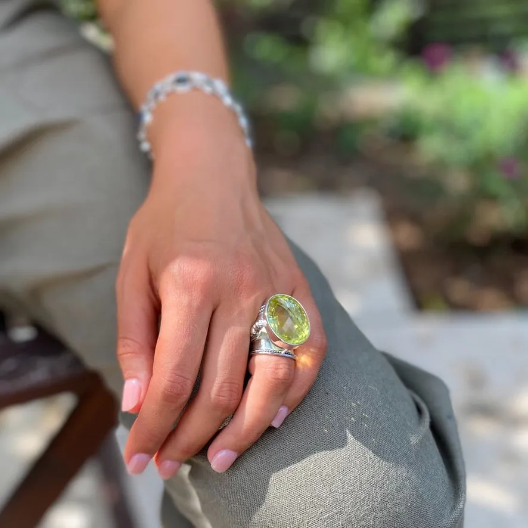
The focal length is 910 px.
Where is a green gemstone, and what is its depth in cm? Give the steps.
Position in the image: (288, 319)
Edges: (273, 295), (302, 343)
Size in the image = √((302 − 273)² + (343 − 295)²) = 56 px
Physical size ≈ 2.3 cm
Depth = focal length × physical size ÷ size in the image = 910 × 2.3 ÷ 56 = 37.4 cm
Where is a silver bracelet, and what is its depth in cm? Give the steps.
Position in the image: (183, 87)
Edges: (141, 107), (232, 96)
Size in the image = √((232 − 141)² + (107 − 96)²) = 92 px
Physical size ≈ 4.5 cm
Depth = focal length × physical size ÷ size in the image = 910 × 4.5 ÷ 92 = 44.5 cm
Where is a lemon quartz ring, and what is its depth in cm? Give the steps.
Position in the image: (279, 326)
Edges: (261, 353), (297, 300)
Size in the image = √((297 − 261)² + (353 − 300)²) = 64 px
Physical size ≈ 2.7 cm
Depth = focal length × physical size ÷ size in the image = 910 × 2.7 ÷ 64 = 38.4 cm
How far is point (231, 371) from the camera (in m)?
0.37
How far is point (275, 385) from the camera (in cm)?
36.8
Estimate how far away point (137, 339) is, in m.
0.39
